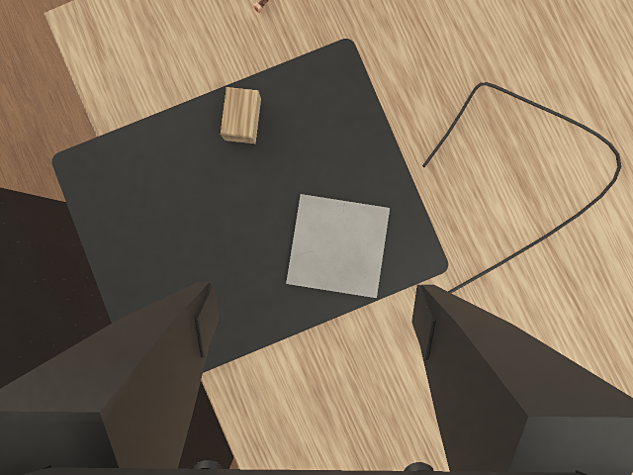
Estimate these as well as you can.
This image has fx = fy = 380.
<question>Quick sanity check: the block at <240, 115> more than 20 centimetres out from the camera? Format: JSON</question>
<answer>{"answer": true}</answer>
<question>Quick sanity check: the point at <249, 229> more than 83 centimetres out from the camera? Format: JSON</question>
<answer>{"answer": false}</answer>
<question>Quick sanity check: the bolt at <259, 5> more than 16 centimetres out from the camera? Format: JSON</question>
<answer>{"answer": true}</answer>
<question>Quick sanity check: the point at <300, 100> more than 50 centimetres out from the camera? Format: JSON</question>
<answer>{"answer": false}</answer>
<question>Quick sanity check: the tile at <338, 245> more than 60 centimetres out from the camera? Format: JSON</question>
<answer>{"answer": false}</answer>
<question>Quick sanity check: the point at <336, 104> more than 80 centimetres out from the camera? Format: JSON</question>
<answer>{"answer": false}</answer>
